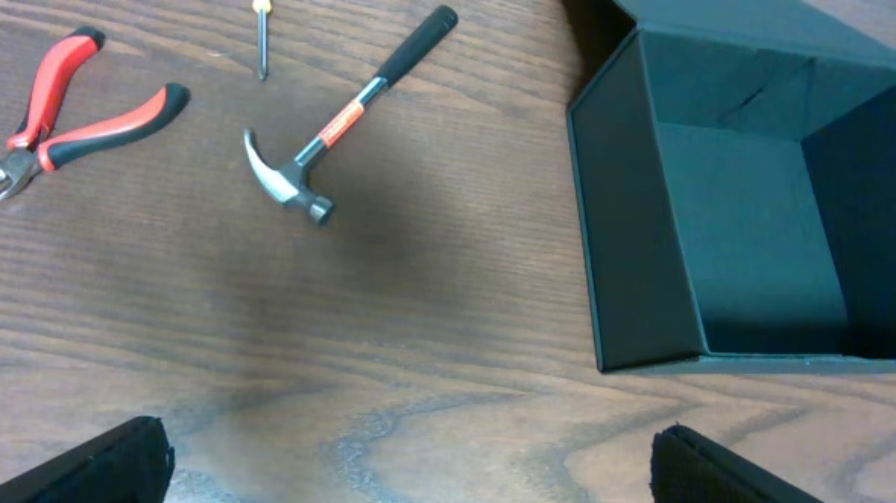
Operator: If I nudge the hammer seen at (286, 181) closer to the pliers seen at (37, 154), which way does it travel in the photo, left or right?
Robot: left
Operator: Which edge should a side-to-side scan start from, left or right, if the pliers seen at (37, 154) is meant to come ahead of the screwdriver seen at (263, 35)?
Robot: left
